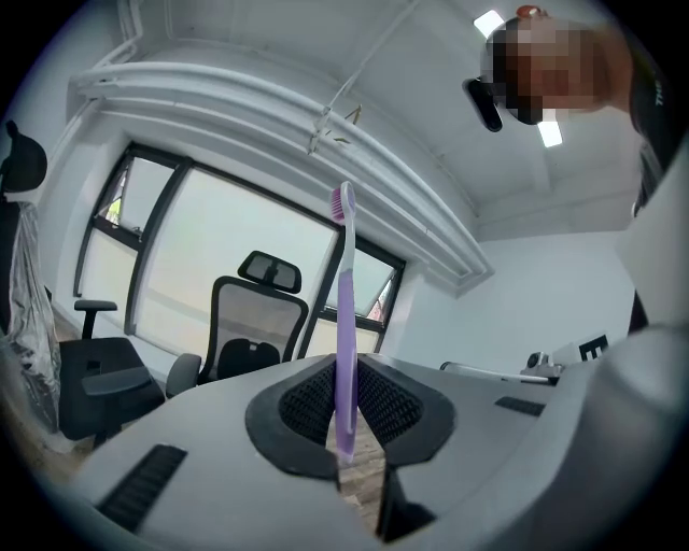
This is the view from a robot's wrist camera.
Operator: Find the toothbrush and give the pixel. It may not be in the frame, in which case answer "absent".
Robot: x=346, y=322
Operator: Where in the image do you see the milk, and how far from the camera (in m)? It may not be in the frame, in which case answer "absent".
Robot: absent
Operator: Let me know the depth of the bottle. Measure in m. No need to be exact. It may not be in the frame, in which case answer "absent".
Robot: absent
